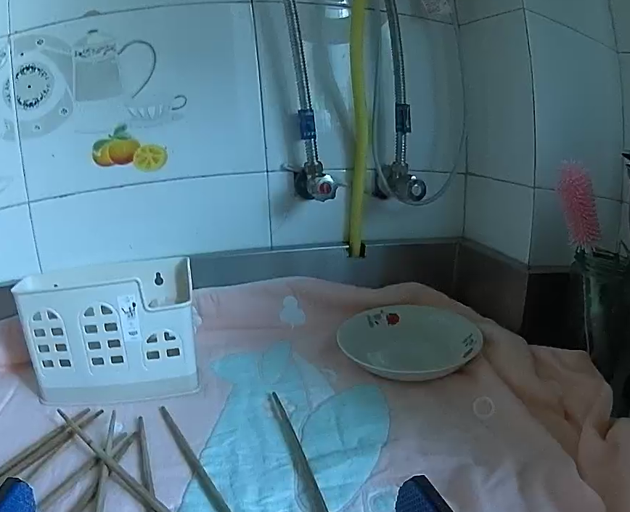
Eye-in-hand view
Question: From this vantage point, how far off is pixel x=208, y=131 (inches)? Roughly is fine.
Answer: The camera is 23 inches from pixel x=208, y=131.

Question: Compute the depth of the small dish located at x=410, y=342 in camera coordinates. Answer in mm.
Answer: Roughly 571 millimetres from the viewpoint.

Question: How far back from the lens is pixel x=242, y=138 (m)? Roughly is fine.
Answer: Approximately 0.59 metres.

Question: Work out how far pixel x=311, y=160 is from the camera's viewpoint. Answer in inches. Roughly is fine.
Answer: Approximately 23 inches.

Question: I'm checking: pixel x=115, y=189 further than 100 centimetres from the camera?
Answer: No.

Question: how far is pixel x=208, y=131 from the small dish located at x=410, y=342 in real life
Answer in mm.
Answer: Just about 382 millimetres.

